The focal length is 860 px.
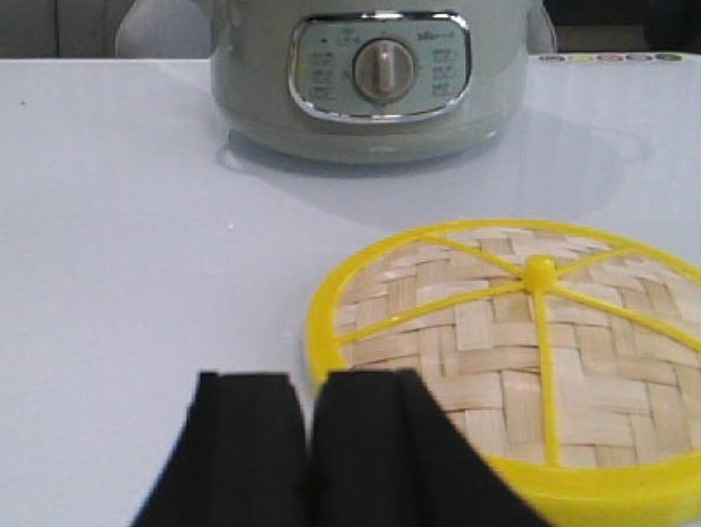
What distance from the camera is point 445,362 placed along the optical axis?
1.232 feet

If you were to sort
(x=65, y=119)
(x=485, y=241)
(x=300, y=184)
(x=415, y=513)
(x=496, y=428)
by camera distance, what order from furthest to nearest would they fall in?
(x=65, y=119), (x=300, y=184), (x=485, y=241), (x=496, y=428), (x=415, y=513)

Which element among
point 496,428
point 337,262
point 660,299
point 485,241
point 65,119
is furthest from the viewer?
point 65,119

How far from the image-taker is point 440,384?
0.367 m

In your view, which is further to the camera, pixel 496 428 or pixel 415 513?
pixel 496 428

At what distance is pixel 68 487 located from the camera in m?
0.352

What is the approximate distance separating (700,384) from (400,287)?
0.453ft

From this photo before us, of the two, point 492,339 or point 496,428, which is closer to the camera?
point 496,428

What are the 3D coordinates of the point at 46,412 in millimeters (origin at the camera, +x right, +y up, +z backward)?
(-138, -68, -390)

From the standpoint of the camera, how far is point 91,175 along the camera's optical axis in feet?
2.021

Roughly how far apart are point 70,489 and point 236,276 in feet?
0.571

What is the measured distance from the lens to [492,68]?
0.589 metres

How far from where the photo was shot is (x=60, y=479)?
35.5 centimetres

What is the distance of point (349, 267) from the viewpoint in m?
0.464

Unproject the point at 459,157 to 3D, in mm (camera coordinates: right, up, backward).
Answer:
(81, 79, -645)

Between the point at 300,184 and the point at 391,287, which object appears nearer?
the point at 391,287

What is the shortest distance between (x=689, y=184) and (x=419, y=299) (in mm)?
289

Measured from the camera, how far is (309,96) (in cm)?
56.3

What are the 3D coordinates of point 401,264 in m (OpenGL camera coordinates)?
(0.027, 0.000, -0.454)

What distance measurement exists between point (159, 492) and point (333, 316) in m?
0.333

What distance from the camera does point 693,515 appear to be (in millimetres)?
341

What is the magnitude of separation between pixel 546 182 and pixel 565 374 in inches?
10.58

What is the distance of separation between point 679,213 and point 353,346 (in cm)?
28.0
